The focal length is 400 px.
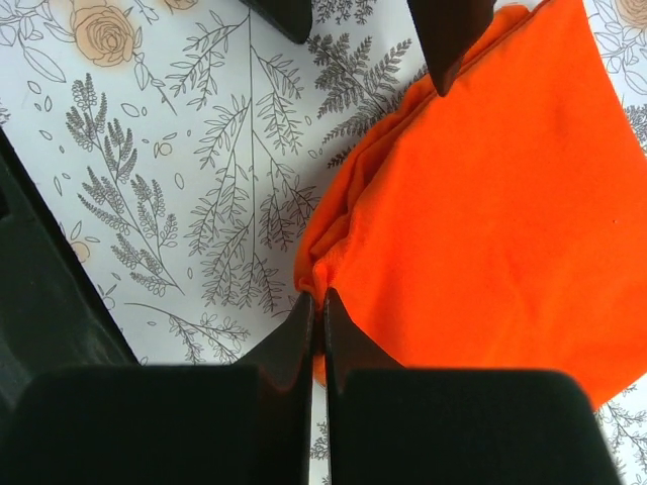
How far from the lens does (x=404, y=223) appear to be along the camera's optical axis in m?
0.19

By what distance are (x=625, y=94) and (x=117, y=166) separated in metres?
0.28

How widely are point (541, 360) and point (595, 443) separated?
8.50 inches

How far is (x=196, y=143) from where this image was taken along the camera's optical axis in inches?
7.70

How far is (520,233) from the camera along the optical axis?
204 mm

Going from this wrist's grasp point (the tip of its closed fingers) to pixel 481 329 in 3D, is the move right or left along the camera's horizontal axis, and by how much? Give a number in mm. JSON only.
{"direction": "right", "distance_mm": 83}

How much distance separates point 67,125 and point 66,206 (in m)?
0.04

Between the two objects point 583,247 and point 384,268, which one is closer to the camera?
point 384,268

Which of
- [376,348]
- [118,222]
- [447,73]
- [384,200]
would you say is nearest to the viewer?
[376,348]

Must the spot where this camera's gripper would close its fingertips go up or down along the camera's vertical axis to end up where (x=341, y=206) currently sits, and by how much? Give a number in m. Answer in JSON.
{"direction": "up", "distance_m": 0.036}

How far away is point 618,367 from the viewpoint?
22.1 centimetres

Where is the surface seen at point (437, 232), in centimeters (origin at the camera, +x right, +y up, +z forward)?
(5.5, 0.7, 19.3)

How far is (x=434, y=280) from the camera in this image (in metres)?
0.19

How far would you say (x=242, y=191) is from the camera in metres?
0.20

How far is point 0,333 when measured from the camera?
0.646 ft

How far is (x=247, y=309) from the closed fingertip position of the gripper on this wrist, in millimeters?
76

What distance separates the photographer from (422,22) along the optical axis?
10.7cm

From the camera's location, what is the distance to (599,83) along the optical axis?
0.20 meters

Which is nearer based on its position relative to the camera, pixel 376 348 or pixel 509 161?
pixel 376 348

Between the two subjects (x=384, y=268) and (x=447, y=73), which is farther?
(x=384, y=268)

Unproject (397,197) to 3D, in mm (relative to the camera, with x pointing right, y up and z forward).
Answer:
(34, 23, 181)

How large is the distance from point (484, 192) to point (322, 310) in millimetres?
120

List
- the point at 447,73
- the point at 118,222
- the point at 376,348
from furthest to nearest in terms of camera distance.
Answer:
the point at 118,222, the point at 447,73, the point at 376,348

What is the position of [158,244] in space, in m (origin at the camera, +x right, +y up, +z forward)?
(-0.084, 0.002, 0.201)

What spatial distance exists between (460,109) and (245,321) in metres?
0.15

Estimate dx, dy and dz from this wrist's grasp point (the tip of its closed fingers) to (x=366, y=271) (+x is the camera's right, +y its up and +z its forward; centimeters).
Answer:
(2.0, 0.8, 2.8)
